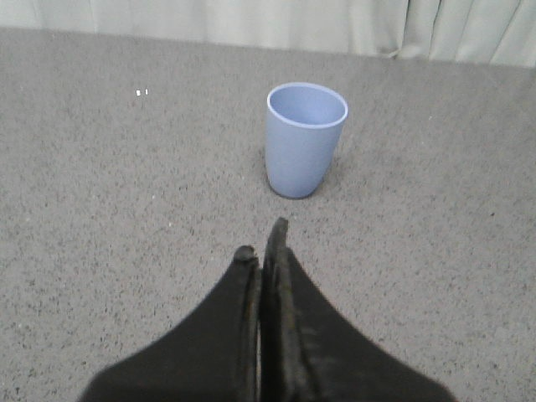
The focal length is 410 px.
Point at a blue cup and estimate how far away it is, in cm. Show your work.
Pixel: (306, 113)
Endpoints: (300, 197), (309, 83)
Size in pixels = √((309 - 300)² + (197 - 83)²) = 114 px
Real size ≈ 11.9 cm
Distance = focal length × real size / size in pixels = 410 × 11.9 / 114 = 42.8 cm
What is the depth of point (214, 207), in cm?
42.7
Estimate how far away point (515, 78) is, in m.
0.731
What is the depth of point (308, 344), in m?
0.071
